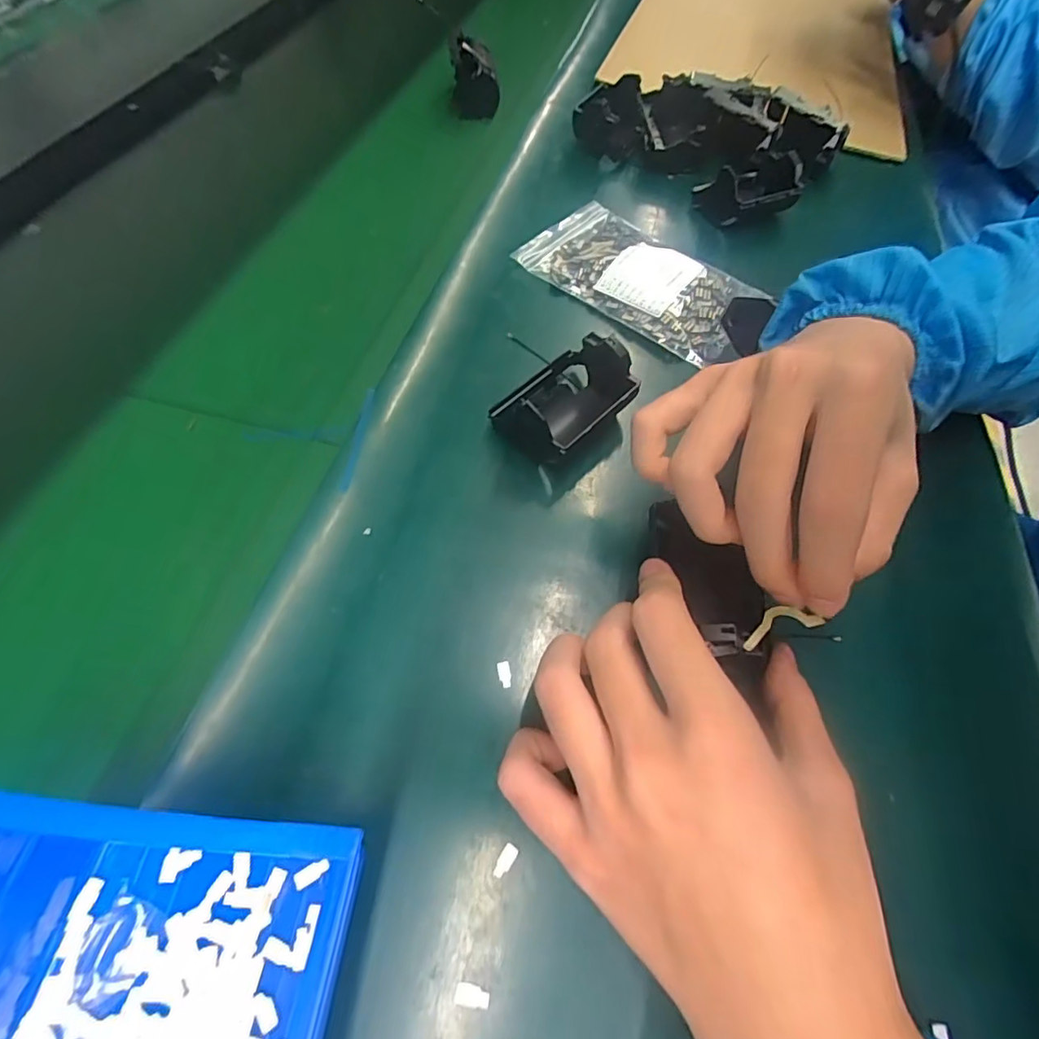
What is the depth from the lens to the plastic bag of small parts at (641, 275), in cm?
36.2
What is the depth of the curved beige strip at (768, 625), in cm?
20.6
